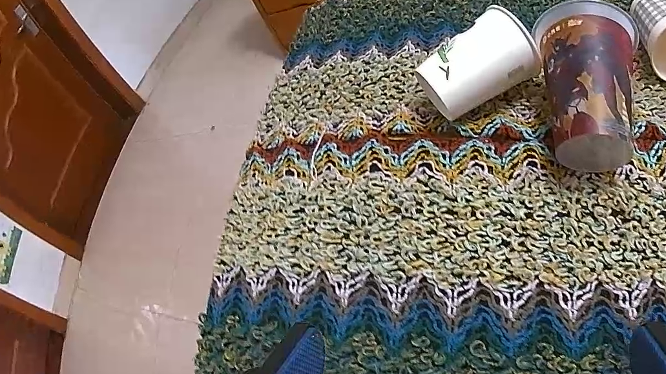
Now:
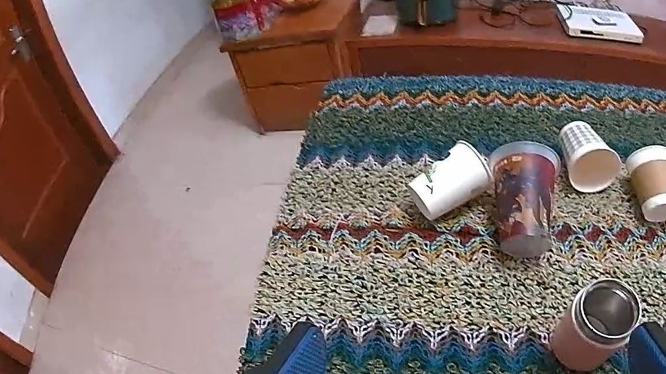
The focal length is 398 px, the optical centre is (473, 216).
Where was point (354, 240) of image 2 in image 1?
[344, 156]
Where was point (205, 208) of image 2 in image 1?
[230, 145]
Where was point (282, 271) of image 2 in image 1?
[251, 207]
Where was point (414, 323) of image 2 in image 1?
[422, 276]
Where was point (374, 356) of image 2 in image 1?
[364, 328]
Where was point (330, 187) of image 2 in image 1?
[318, 90]
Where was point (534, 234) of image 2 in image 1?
[608, 133]
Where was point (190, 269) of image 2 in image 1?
[216, 212]
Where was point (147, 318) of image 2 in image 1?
[173, 269]
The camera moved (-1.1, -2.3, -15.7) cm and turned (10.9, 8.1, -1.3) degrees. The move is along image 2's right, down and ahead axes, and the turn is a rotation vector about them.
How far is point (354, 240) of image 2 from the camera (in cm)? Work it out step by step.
Match in image 1: (344, 156)
Lens distortion: small
With the camera's turn undone = (344, 156) rotated by (-10.9, -8.1, 1.3) degrees = (281, 227)
Shift in x = 281 - 354 = -73 px
Pixels from centre = 281 - 473 = -192 px
Depth = (focal length * move right - pixels from centre * move ahead) / shift = (398 * (-1.1) - (-192) * (-15.7)) / (-73) = (-437.8 - 3014.4) / (-73) = -3452.2 / (-73) = 47.3 cm
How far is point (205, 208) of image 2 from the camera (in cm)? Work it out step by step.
Match in image 1: (230, 145)
Lens distortion: too large to triangulate
Depth by eye ~ 129.9 cm
